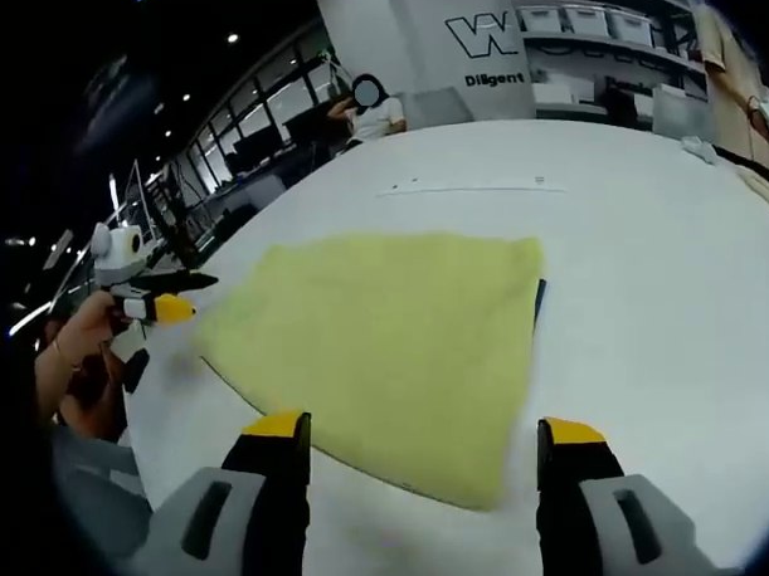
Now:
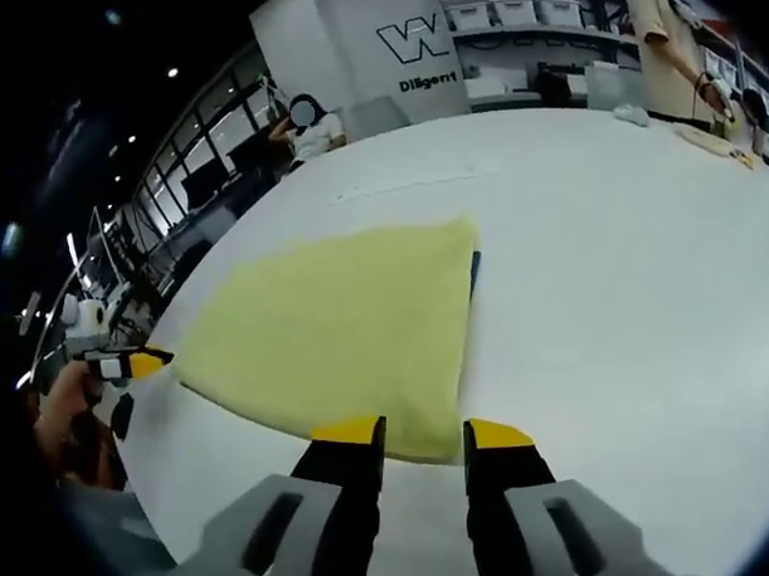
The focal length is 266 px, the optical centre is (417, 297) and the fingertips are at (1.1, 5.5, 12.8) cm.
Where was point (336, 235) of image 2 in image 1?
[387, 230]
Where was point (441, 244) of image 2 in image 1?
[505, 265]
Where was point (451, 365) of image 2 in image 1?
[509, 404]
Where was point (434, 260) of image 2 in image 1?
[495, 282]
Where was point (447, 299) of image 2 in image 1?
[508, 328]
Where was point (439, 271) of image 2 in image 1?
[501, 294]
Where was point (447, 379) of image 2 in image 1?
[502, 419]
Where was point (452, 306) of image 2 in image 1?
[513, 336]
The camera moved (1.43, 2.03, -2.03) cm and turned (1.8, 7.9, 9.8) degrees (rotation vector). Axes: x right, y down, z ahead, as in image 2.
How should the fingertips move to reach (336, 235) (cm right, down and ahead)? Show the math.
In image 1: (387, 230)
Lens distortion: too large to triangulate
Estimated depth: about 32.8 cm
Right of the camera: about -10.5 cm
Down from the camera: about -8.1 cm
From the fingertips = (right, down, depth) - fingertips = (-10.5, -8.1, 32.8) - (1.1, 5.5, 12.8) = (-11.6, -13.6, 20.0) cm
Between the fingers? no
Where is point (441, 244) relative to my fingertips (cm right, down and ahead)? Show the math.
In image 1: (505, 265)
Lens distortion: small
Corrected for the turn = (505, 265) rotated by (-1.8, -7.9, -9.8) degrees = (460, 263)
Shift in x = 460 - 441 = 19 px
Pixels from centre = 460 - 417 = 43 px
Depth = (focal length * move right - pixels from centre * move ahead) / shift = (266 * 1.43 - 43 * (-2.03)) / 19 = (380.38 - (-87.29)) / 19 = 467.67 / 19 = 24.6 cm
Right of the camera = (x - centre x) * depth / focal length = (441 - 417) * 24.6 / 266 = 2.2 cm
Down from the camera = (y - centre y) * depth / focal length = (244 - 297) * 24.6 / 266 = -4.9 cm
From the fingertips = (right, down, depth) - fingertips = (2.2, -4.9, 24.6) - (1.1, 5.5, 12.8) = (1.1, -10.4, 11.8) cm
Between the fingers? no
